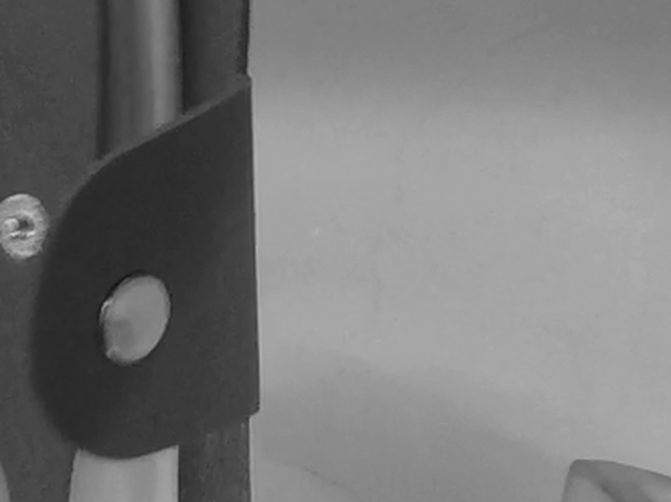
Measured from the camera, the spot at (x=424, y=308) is 32.5 cm away.
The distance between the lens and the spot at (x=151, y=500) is 12.1 cm.
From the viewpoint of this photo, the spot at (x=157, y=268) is 10.3 cm away.
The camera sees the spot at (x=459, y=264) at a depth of 31.2 cm.
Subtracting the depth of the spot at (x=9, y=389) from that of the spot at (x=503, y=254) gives 18.2 cm.
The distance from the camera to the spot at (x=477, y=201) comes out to 30.6 cm.
